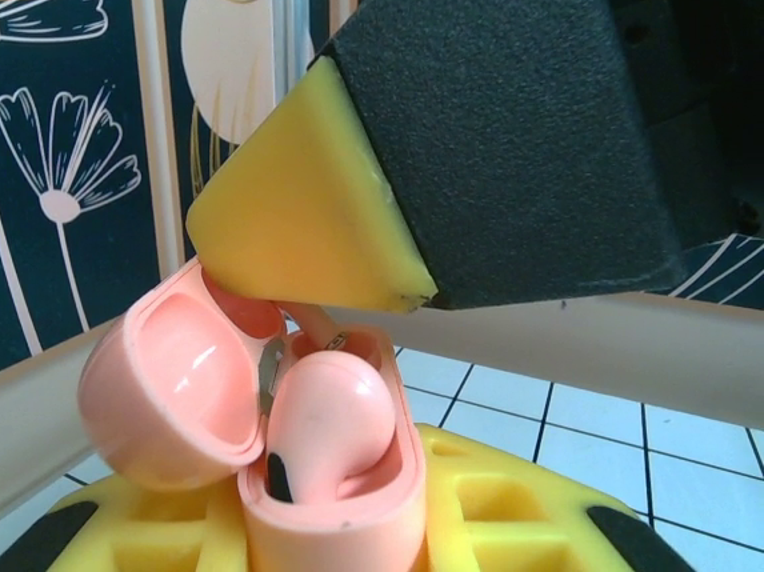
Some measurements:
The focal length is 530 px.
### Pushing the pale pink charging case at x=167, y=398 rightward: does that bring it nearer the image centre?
yes

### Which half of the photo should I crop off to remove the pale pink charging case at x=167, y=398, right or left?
left

